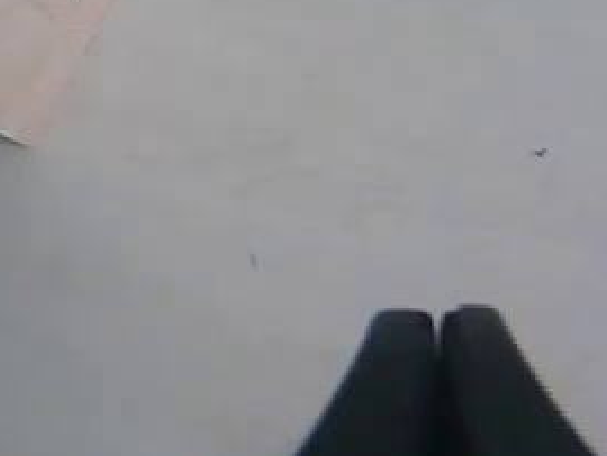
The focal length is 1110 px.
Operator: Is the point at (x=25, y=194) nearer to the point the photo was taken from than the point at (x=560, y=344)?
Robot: no
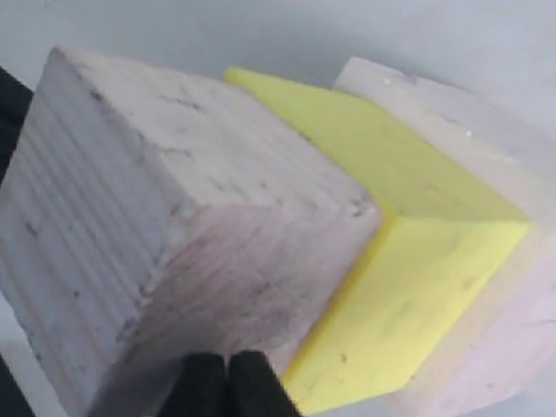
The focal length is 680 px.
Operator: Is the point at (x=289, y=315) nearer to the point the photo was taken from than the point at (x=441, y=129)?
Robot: yes
